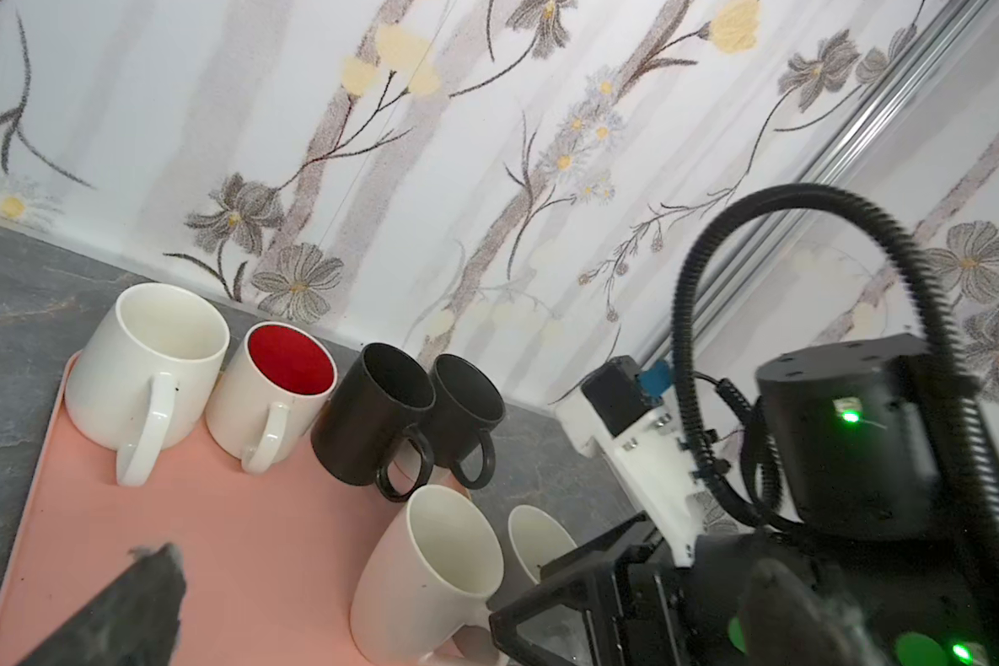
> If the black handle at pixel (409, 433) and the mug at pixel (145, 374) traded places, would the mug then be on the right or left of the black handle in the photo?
Right.
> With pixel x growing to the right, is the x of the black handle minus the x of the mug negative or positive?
Positive.
